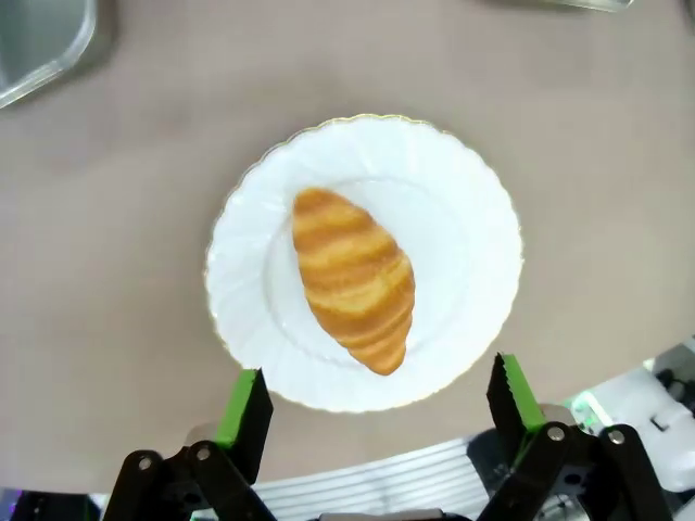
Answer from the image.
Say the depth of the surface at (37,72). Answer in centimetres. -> The depth is 14.9 centimetres.
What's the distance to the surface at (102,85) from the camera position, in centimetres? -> Estimated at 20.2 centimetres.
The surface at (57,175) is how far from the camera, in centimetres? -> 21.7 centimetres or so.
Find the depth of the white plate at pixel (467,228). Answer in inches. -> The white plate at pixel (467,228) sits about 10.4 inches away.
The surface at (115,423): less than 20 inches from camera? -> Yes
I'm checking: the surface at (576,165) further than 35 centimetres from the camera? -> No
